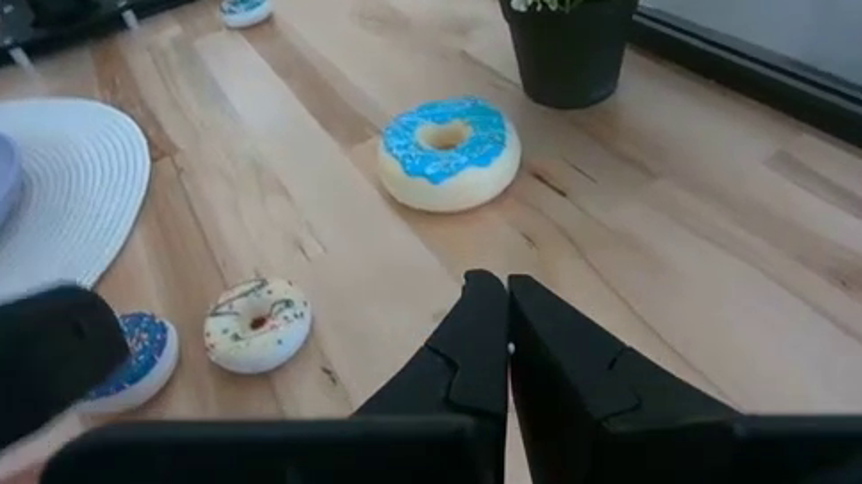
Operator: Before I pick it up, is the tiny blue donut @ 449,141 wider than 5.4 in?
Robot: nope
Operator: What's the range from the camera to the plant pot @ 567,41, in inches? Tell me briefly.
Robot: Roughly 13.3 in from the viewpoint.
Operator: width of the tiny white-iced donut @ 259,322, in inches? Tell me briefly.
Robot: I'd estimate 1.8 in.
